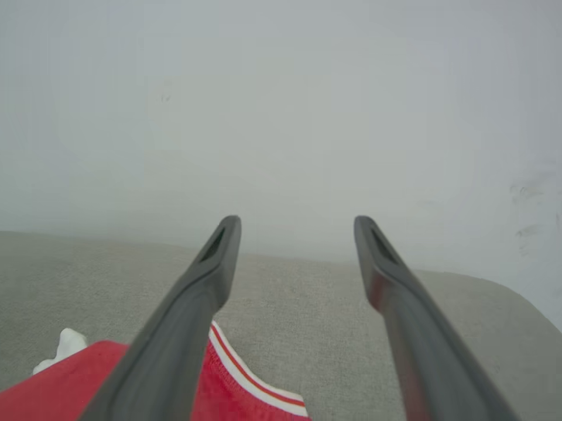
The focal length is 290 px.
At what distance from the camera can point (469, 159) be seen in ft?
1.707

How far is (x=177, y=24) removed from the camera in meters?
0.532

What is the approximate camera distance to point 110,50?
570 mm

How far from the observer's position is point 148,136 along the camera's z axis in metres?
0.616

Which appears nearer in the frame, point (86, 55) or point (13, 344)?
point (13, 344)

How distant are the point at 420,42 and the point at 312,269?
426mm

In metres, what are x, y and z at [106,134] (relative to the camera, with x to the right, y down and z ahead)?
(-0.382, -0.167, 0.632)

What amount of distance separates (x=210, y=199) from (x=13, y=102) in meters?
0.505

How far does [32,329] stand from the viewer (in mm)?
312

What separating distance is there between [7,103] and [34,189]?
207mm

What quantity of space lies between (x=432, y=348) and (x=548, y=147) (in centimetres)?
64.5

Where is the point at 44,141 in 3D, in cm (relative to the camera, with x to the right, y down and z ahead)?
(-54.9, -16.0, 66.7)

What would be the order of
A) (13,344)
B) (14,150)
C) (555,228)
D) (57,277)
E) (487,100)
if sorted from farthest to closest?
1. (14,150)
2. (555,228)
3. (487,100)
4. (57,277)
5. (13,344)

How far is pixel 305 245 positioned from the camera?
635 millimetres

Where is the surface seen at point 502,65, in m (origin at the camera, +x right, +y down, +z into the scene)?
(0.380, -0.249, 0.461)

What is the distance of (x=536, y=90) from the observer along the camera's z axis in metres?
0.464

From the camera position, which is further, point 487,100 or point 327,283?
point 487,100

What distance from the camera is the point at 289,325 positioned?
32.2 cm

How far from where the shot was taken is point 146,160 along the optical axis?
0.636 metres

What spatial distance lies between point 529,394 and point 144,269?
47.7 cm

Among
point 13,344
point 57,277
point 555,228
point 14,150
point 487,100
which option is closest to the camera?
point 13,344

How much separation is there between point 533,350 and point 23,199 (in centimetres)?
106.0
